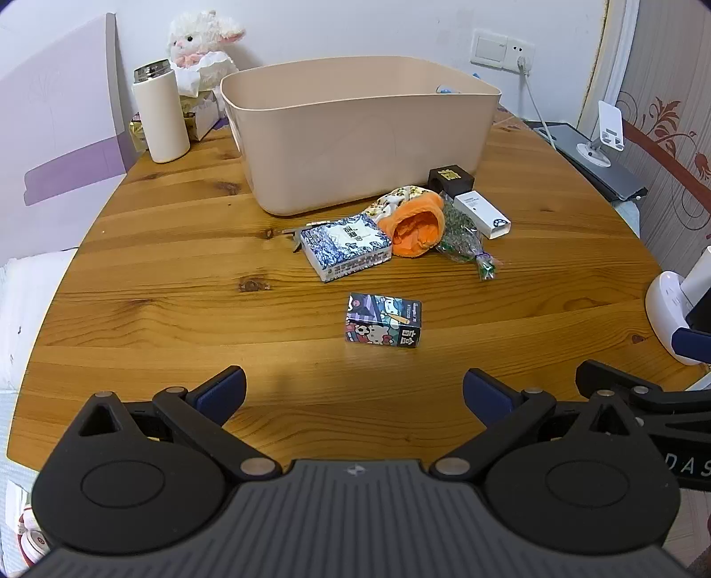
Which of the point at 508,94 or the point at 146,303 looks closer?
the point at 146,303

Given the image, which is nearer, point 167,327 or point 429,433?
point 429,433

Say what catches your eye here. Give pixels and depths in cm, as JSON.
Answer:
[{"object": "blue-white patterned box", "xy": [347, 247], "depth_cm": 26.2}, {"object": "white flask", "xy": [161, 118], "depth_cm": 36.2}, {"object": "plush lamb", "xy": [202, 49], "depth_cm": 43.0}, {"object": "dark brown box", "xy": [451, 178], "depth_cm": 32.4}, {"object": "cartoon-print box", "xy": [383, 320], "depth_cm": 21.6}, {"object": "orange plush carrot", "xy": [416, 227], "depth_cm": 28.0}]

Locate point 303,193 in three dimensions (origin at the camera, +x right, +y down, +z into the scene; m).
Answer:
(-0.050, -0.090, 0.297)

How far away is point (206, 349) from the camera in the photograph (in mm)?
223

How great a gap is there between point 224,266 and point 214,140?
0.299m

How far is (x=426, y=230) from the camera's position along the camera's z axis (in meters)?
0.274

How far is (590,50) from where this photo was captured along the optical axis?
0.543 m

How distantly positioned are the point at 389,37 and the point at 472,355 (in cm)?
66.8

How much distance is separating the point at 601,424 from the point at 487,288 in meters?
0.205

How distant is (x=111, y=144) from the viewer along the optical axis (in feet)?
1.688

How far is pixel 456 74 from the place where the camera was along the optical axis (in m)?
0.365

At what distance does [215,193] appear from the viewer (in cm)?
35.3

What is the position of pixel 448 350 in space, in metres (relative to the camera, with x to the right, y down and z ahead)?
(0.066, 0.043, 0.230)

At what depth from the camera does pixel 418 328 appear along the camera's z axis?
214mm

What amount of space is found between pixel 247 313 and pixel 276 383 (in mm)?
65

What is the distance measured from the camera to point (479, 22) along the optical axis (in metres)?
0.524

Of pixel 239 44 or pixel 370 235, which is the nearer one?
pixel 370 235
